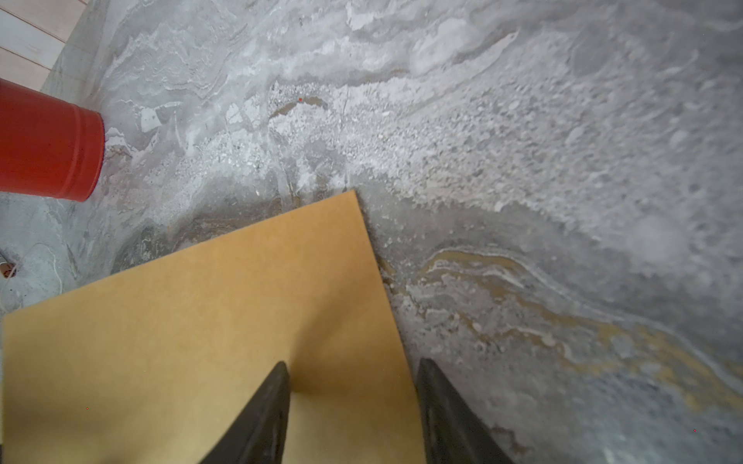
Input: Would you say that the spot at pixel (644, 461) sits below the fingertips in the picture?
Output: yes
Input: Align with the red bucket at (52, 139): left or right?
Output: left
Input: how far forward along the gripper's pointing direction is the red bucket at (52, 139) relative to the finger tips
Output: 0.175 m
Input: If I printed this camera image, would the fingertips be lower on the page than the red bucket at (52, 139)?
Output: yes
